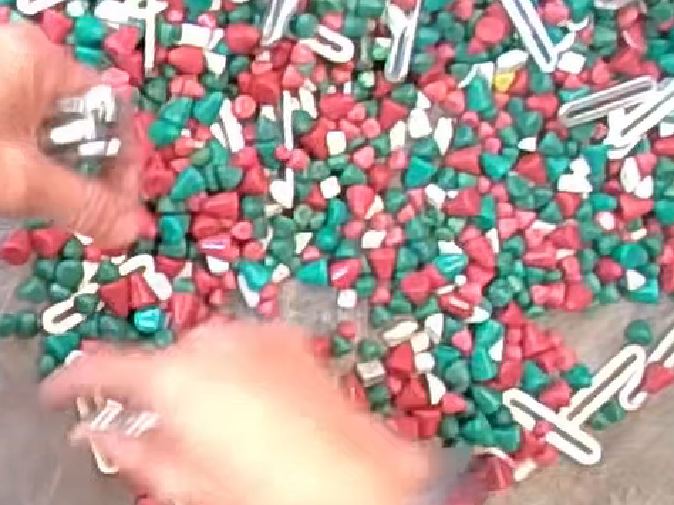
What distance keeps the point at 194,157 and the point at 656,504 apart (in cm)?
29.6

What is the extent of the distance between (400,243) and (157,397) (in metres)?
0.180

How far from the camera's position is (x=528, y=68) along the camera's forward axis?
0.504 meters

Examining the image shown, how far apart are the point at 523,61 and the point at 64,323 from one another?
0.839 ft

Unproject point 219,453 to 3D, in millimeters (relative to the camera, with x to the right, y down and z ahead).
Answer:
(-41, 70, 358)

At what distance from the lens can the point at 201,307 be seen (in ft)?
1.581

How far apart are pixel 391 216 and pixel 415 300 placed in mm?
43

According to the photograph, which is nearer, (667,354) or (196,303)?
(196,303)

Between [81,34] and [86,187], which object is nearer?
[86,187]

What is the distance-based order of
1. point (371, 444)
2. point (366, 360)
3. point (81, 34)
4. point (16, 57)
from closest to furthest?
point (16, 57) → point (371, 444) → point (81, 34) → point (366, 360)

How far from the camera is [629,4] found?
20.09 inches

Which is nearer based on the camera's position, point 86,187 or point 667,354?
point 86,187

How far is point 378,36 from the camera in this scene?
0.491 metres

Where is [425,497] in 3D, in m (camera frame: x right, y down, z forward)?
(0.029, 0.081, 0.346)

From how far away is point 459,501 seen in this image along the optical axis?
0.344 meters

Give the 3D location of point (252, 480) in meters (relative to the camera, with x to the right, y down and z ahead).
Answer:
(-0.030, 0.079, 0.358)

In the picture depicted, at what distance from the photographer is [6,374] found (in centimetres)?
44.8

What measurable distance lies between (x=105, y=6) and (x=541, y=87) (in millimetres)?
214

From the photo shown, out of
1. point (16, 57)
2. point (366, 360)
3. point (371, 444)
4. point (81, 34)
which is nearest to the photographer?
point (16, 57)

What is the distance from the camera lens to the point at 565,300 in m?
0.515

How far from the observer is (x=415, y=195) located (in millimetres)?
507

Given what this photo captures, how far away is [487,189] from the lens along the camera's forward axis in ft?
1.672

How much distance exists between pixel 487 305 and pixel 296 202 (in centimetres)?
10.7
